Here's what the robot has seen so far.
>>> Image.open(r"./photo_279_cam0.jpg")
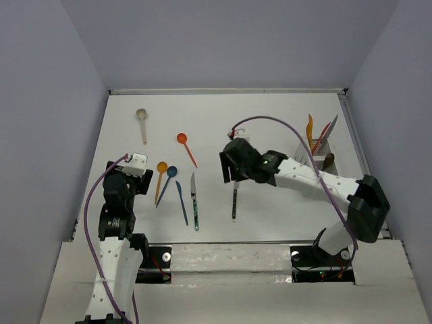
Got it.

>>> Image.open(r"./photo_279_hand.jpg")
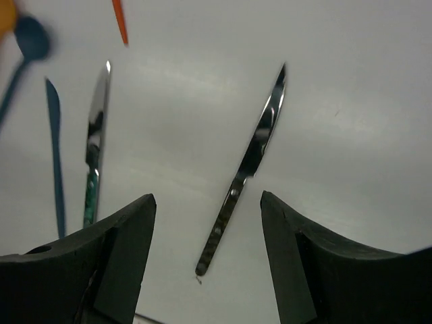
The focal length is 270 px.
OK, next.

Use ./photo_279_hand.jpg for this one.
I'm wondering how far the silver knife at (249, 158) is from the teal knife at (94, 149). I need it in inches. ~6.7 in.
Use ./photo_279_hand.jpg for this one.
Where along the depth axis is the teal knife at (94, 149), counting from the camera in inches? ~11.5 in.
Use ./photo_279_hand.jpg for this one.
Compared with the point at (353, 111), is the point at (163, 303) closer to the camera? No.
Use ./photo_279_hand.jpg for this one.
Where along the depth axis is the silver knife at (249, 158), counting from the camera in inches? ~10.7 in.
